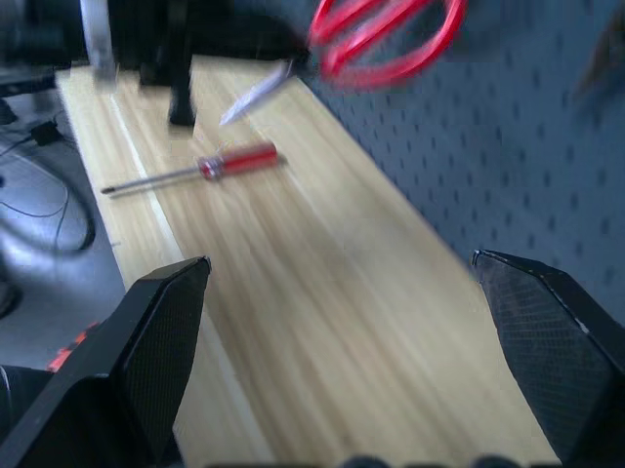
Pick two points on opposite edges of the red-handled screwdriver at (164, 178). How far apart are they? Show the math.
Real size ≈ 17.7 cm
Opposite edges: (103, 193), (277, 152)
Apparent size = √((277 − 103)² + (193 − 152)²) = 179 px
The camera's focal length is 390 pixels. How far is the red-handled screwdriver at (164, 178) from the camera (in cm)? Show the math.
Distance from the camera = focal length × real size ÷ apparent size = 390 × 17.7 ÷ 179 = 38.6 cm
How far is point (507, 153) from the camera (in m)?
0.28
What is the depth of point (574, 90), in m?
0.23
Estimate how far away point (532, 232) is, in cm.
28.8
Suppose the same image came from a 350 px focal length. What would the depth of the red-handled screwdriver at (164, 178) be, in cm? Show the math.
Distance from the camera = focal length × real size ÷ apparent size = 350 × 17.7 ÷ 179 = 34.6 cm
